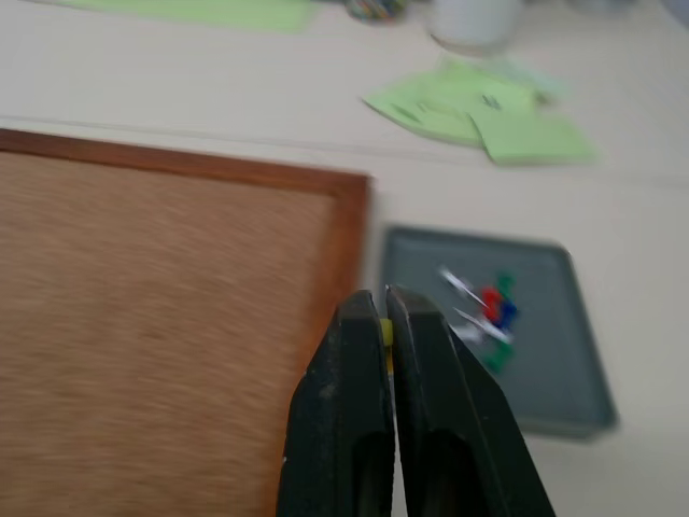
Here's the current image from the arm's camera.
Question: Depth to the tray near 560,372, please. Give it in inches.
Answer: Its depth is about 7 inches.

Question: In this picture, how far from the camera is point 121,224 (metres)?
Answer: I'd estimate 0.21 metres.

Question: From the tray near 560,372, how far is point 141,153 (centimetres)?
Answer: 24 centimetres

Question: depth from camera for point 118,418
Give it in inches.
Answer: It's 6 inches away.

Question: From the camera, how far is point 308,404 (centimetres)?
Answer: About 6 centimetres from the camera.

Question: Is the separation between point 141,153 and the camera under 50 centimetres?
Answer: yes

